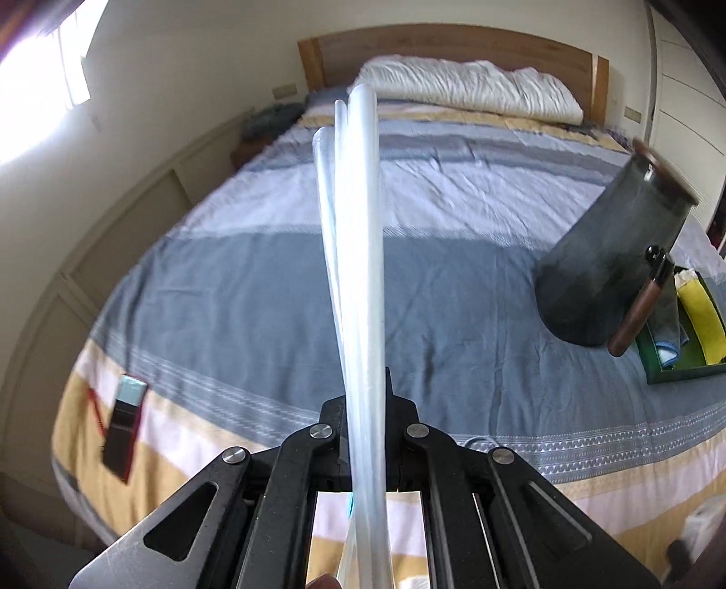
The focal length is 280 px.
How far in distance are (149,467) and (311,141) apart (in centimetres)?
101.8

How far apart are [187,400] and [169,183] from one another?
4.141ft

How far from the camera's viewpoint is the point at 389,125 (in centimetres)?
88.4

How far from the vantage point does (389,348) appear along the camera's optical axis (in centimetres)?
29.9

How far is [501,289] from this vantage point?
326 millimetres

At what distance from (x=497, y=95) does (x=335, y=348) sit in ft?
4.037

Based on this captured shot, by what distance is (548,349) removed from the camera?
0.264 m

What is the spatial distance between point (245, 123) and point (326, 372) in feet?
6.120

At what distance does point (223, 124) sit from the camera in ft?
4.103

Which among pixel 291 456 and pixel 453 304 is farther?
pixel 453 304

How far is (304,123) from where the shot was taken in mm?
1076

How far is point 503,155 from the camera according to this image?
61.6cm

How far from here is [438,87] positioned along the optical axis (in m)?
0.887

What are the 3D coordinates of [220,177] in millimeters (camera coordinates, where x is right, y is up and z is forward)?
(-845, 769, 1365)

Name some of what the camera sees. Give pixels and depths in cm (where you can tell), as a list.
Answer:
- striped bedspread (227, 295): 38.7 cm
- flat translucent plastic pack (359, 254)

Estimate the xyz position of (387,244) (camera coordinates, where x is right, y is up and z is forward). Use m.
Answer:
(0.036, 0.094, 0.410)

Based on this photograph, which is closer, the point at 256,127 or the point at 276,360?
the point at 276,360

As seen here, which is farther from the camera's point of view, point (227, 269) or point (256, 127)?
point (256, 127)
